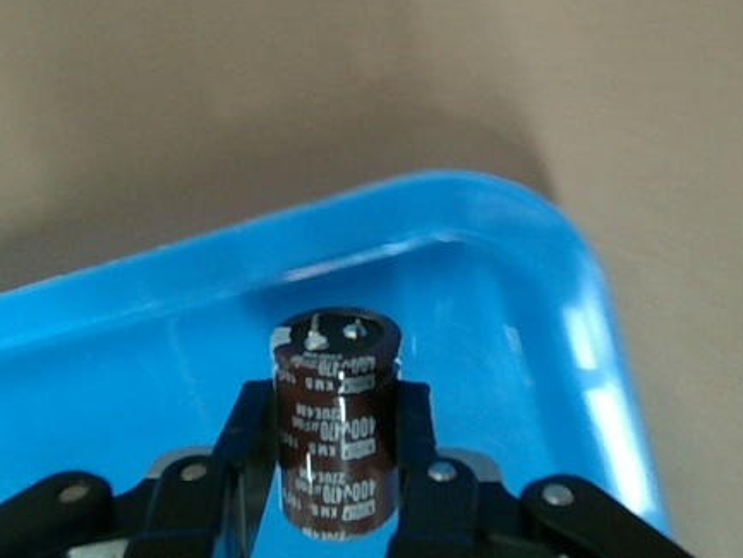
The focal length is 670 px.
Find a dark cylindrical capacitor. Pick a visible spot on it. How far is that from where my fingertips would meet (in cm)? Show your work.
Where the fingertips would meet: at (334, 444), depth: about 16.4 cm
Dark cylindrical capacitor: at (332, 423), depth: about 14.4 cm
Forward = object depth - fingertip depth = 14.4 - 16.4 = -2.0 cm
Right of the fingertips: about 0.1 cm
Down from the fingertips: about -1.2 cm
Straight-line distance = sqrt(forward^2 + right^2 + down^2) = sqrt((-2.0)^2 + 0.1^2 + (-1.2)^2) = 2.3 cm
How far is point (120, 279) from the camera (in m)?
0.161
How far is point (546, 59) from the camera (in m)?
0.170
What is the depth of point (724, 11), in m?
0.163
